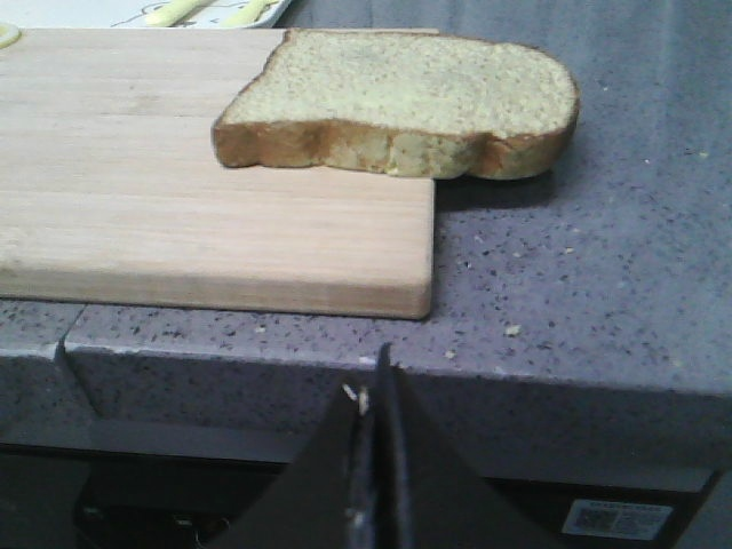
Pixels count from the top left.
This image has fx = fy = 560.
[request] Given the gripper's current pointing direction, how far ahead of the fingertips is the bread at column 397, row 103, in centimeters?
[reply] Around 14 centimeters
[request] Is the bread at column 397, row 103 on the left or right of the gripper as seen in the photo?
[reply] Right
